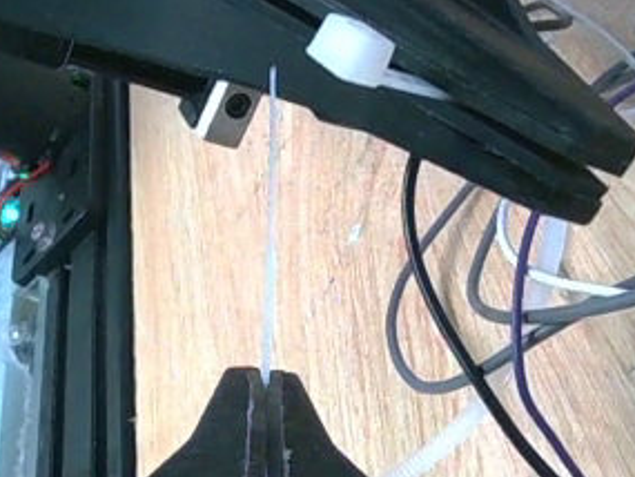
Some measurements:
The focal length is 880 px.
The camera is separated from the spot at pixel <395, 23> by 116 millimeters.
The spot at pixel <5, 322> appears at a camera distance of 438 millimeters.
The distance from the camera to the spot at pixel <261, 181> is 337 millimeters.
Looking through the camera, the spot at pixel <188, 328> is about 327 millimeters away.
Taking depth into account, the spot at pixel <261, 181> and the spot at pixel <188, 328> are 63 millimeters apart.
The distance from the spot at pixel <395, 364> to the spot at pixel <5, 322> is 267 millimeters.
The distance from the spot at pixel <596, 59> to the spot at pixel <12, 34> is 155 millimeters.
